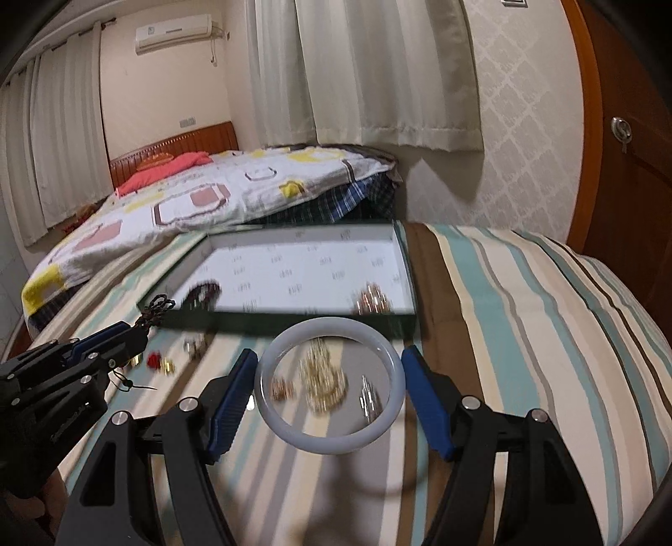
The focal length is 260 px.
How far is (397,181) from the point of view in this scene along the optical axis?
97.6cm

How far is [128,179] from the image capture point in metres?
1.68

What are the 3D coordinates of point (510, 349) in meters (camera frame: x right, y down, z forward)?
(0.180, 0.060, 0.201)

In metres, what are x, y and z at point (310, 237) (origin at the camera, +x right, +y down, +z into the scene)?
(-0.028, -0.082, 0.415)

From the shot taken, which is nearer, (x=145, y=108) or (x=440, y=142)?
(x=440, y=142)

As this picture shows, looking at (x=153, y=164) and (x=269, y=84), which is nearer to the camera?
(x=269, y=84)

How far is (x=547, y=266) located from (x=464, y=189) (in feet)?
1.89

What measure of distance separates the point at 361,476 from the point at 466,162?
911mm

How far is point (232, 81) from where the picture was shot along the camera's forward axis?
6.170ft

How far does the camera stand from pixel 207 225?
67.5 centimetres

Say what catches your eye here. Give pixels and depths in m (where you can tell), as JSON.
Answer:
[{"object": "white jade bangle", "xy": [269, 403]}, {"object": "box", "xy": [378, 269], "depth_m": 0.339}]

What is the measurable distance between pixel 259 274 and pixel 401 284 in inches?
7.68

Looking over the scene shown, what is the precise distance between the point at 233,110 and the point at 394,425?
298.1 cm

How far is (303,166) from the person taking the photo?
2.929 feet

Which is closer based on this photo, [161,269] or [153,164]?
[161,269]

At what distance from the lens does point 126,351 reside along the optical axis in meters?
0.12

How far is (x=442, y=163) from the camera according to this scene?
0.79 m

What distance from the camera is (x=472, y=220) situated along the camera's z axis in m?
0.80
